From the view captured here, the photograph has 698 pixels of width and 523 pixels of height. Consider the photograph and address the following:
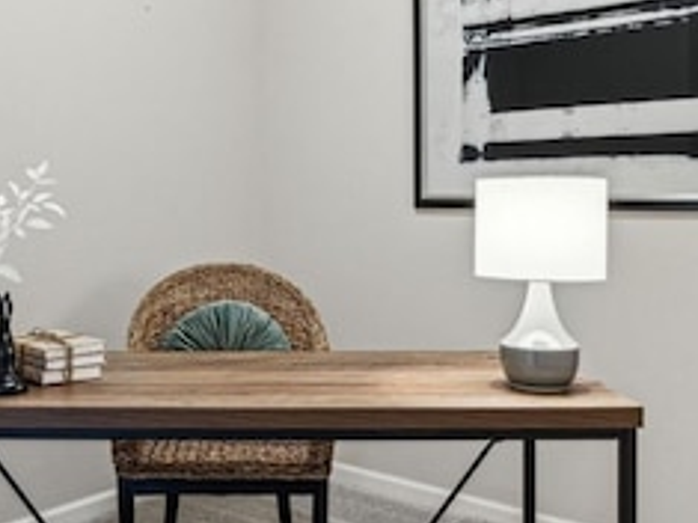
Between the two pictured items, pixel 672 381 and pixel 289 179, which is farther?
pixel 289 179

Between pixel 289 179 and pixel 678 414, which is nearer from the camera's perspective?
pixel 678 414

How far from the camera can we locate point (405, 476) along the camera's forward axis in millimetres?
3430

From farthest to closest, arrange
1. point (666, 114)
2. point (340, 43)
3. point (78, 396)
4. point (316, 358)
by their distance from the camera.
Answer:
point (340, 43)
point (666, 114)
point (316, 358)
point (78, 396)

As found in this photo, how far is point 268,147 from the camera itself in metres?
3.73

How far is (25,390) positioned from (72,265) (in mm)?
1318

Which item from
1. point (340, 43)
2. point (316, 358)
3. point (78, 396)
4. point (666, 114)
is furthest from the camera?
point (340, 43)

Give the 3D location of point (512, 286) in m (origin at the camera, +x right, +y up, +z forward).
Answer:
(0.53, -0.08, 3.18)

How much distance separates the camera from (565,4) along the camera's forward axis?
2.96m

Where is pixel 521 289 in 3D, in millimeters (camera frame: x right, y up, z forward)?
(557, -88, 3154)

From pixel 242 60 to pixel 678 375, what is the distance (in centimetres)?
198

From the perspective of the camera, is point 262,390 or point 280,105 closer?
point 262,390

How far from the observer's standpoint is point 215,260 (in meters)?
3.59

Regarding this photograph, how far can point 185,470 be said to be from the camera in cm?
227

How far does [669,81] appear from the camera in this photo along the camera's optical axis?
2.80m

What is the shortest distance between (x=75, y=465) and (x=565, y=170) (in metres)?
1.90

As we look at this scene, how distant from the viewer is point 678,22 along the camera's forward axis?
277 cm

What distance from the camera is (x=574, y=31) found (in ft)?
9.68

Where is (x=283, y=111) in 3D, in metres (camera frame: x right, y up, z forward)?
(-0.28, 0.62, 3.67)

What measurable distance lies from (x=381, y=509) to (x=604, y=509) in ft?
2.46

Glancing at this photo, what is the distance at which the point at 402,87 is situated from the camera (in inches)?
132

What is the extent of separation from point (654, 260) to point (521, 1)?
0.93m

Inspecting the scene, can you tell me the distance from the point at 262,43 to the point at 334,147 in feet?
1.90
